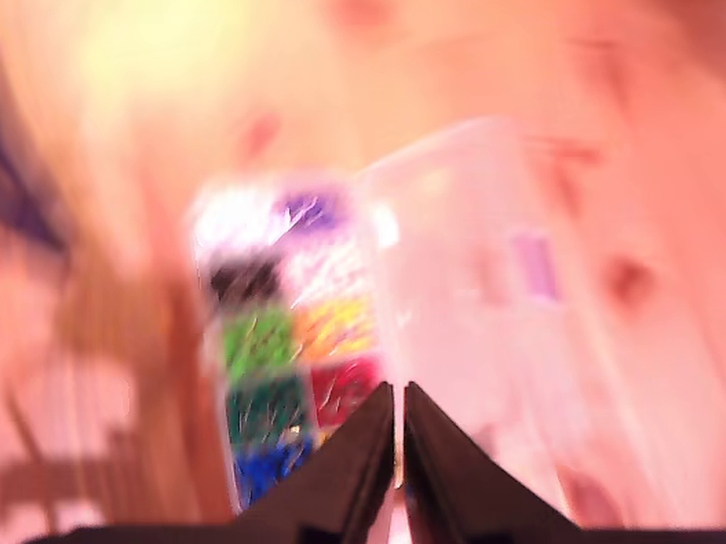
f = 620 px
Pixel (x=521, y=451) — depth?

26.1 centimeters

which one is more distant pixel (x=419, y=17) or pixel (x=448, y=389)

pixel (x=419, y=17)

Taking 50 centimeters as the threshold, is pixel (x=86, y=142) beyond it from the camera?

no

